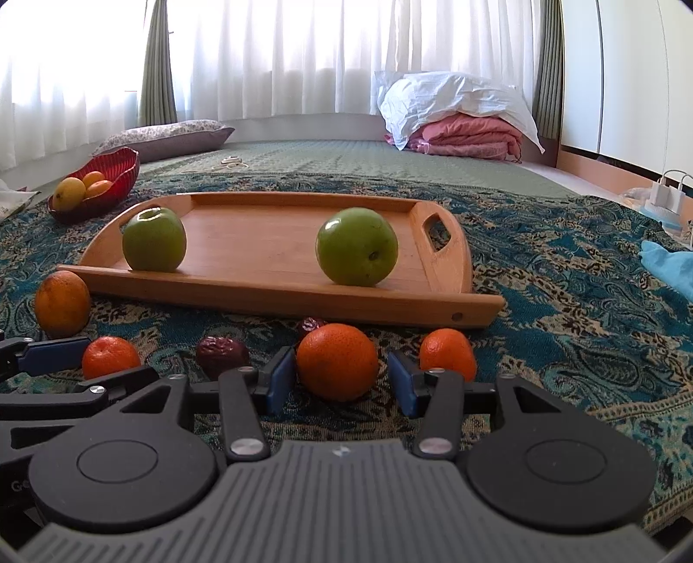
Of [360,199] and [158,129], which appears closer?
[360,199]

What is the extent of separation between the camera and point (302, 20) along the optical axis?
1.319m

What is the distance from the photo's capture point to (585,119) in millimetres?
1047

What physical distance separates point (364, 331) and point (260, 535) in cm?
17.6

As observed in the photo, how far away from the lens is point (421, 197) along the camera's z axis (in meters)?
0.529

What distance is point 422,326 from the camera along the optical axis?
0.208 m

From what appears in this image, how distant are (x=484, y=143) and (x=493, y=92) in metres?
0.277

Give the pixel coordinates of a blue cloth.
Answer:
[667,264]

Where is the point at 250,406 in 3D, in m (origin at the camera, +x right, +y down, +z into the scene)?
(-0.023, 0.033, 0.074)

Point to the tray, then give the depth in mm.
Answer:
(260,243), 315 mm

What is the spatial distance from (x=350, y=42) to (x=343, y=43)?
40 millimetres

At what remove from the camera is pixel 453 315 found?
7.97 inches

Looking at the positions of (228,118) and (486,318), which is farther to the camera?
(228,118)

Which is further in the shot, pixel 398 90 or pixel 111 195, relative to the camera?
pixel 398 90

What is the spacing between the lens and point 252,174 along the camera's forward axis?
2.235ft

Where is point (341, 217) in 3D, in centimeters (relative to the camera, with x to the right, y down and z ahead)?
(-0.1, -4.1, 22.5)

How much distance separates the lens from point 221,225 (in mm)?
359

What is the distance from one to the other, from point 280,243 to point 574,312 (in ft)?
0.926

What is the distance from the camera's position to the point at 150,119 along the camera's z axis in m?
1.411
